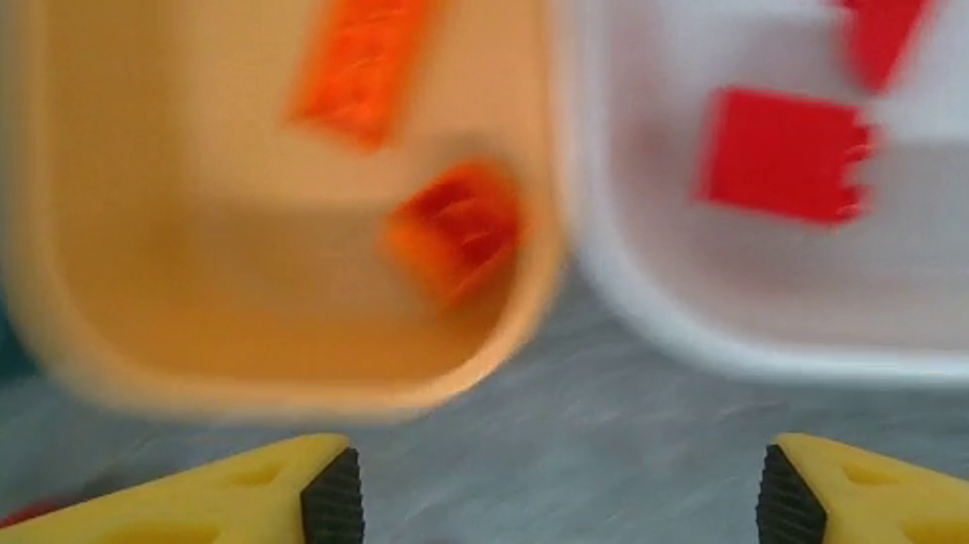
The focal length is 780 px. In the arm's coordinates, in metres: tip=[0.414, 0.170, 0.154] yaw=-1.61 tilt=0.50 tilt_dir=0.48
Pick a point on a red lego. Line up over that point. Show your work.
Red lego: pixel (783, 153)
Spot straight below the gripper: (658, 321)
Offset right in the image ≈ 0.028 m
Offset up in the image ≈ 0.038 m
Image right, in the arm's axes = (cos(yaw), sin(yaw)) = (cos(-1.61), sin(-1.61)) = (-0.039, -0.999)
Image up, in the arm's axes = (-sin(yaw), cos(yaw)) = (0.999, -0.039)
Move = offset right × image right + offset up × image up = 0.028 × (-0.039, -0.999) + 0.038 × (0.999, -0.039) = (0.037, -0.029) m
New position = tip + move = (0.414, 0.170) + (0.037, -0.029) = (0.451, 0.141) m
Distance to move = √(0.037² + (-0.029)²) = 0.047 m
Lined up before moving (within 0.02 m)? 0.047 ≥ 0.02, so no
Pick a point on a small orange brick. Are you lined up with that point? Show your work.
Small orange brick: pixel (352, 94)
Spot straight below the gripper: (658, 321)
Offset right in the image ≈ -0.105 m
Offset up in the image ≈ 0.058 m
Image right, in the arm's axes = (cos(yaw), sin(yaw)) = (cos(-1.61), sin(-1.61)) = (-0.039, -0.999)
Image up, in the arm's axes = (-sin(yaw), cos(yaw)) = (0.999, -0.039)
Move = offset right × image right + offset up × image up = -0.105 × (-0.039, -0.999) + 0.058 × (0.999, -0.039) = (0.062, 0.103) m
New position = tip + move = (0.414, 0.170) + (0.062, 0.103) = (0.476, 0.273) m
Distance to move = √(0.062² + 0.103²) = 0.120 m
Lined up (within 0.02 m)? 0.120 ≥ 0.02, so no
